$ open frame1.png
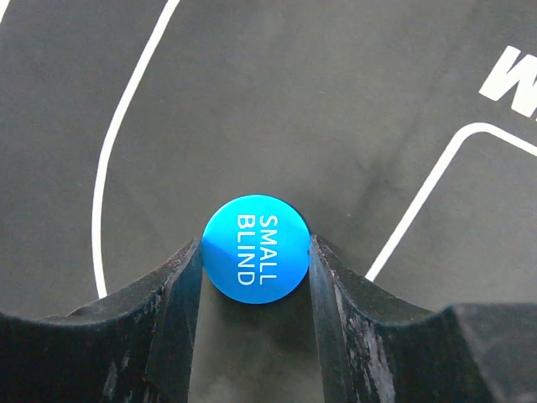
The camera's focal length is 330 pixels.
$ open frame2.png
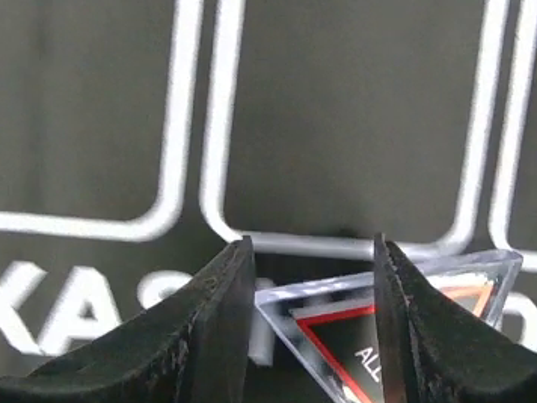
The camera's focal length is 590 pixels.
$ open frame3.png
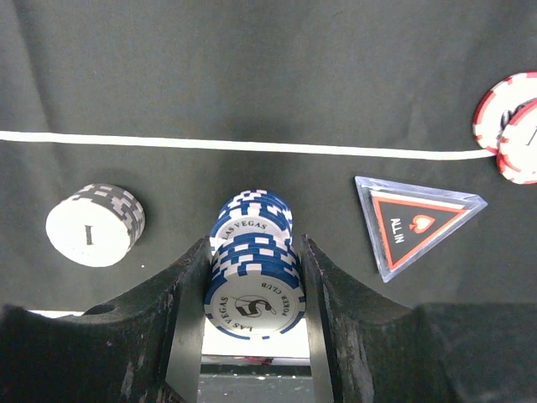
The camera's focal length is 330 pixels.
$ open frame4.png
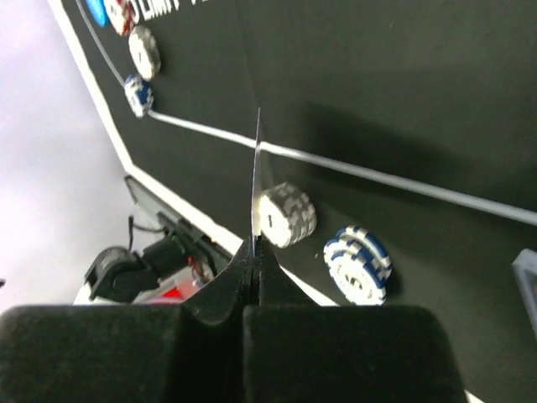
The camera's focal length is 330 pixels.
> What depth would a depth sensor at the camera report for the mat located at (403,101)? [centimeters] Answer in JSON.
{"estimate_cm": 13.2}
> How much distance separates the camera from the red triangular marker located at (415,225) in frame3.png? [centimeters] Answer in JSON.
{"estimate_cm": 17.9}
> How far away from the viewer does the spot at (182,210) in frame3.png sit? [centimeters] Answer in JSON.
{"estimate_cm": 18.4}
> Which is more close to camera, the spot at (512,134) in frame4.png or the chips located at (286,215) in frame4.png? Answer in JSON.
{"estimate": "spot at (512,134) in frame4.png"}
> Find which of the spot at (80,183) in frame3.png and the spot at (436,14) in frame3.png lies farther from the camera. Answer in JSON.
{"estimate": "spot at (80,183) in frame3.png"}
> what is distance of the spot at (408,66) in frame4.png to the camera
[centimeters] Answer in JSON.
{"estimate_cm": 12.4}
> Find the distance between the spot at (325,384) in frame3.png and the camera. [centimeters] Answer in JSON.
{"estimate_cm": 9.0}
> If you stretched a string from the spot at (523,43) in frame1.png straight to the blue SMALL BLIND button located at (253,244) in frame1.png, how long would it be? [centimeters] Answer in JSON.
{"estimate_cm": 13.7}
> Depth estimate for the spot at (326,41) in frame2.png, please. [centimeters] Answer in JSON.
{"estimate_cm": 14.9}
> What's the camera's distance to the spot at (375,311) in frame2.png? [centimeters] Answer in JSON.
{"estimate_cm": 15.5}
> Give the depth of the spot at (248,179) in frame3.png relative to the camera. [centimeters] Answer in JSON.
{"estimate_cm": 17.5}
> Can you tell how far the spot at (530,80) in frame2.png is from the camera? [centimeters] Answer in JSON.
{"estimate_cm": 15.4}
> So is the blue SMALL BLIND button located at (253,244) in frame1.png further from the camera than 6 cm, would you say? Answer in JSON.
{"estimate": true}
